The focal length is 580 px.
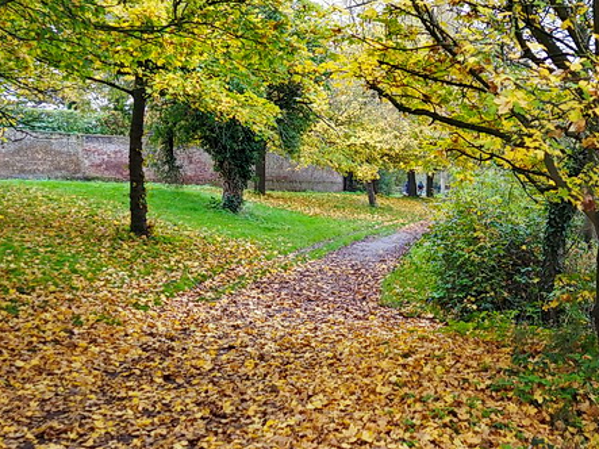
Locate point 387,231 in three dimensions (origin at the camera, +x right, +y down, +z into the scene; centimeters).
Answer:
(402, 35, 2700)

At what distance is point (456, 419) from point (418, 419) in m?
0.39

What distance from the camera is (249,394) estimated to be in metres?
7.19

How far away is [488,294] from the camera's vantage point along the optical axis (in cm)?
1074

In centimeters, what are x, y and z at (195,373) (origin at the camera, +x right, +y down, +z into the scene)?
(-143, 204, 781)

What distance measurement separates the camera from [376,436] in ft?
19.3

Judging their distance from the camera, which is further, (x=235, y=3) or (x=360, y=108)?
(x=360, y=108)

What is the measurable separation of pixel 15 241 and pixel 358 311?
24.8 feet

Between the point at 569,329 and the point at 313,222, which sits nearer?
the point at 569,329

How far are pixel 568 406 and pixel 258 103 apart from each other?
34.9 ft

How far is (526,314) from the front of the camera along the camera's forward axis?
32.4ft

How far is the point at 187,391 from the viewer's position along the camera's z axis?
722 centimetres

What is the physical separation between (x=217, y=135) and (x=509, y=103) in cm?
1808

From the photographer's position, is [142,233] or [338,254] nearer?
[142,233]

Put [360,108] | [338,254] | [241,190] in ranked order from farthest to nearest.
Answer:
[360,108]
[241,190]
[338,254]

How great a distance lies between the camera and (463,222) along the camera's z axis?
39.2 ft

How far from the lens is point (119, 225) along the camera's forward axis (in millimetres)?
15731

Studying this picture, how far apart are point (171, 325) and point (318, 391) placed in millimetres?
3585

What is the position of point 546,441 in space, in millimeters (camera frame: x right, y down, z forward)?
(2367, 2087, 5689)

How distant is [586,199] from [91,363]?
645 centimetres

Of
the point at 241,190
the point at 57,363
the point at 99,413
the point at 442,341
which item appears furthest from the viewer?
the point at 241,190

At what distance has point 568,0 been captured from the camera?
6.83m

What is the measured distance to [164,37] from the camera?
9533 millimetres
